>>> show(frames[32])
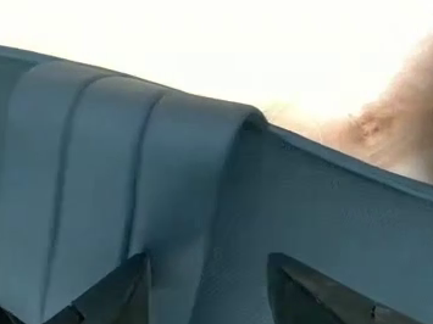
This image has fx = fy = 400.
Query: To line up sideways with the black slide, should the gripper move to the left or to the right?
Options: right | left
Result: left
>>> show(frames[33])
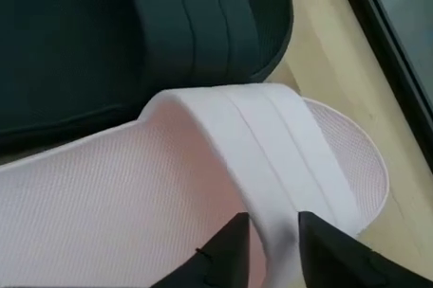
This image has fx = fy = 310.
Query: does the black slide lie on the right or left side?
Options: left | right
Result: left
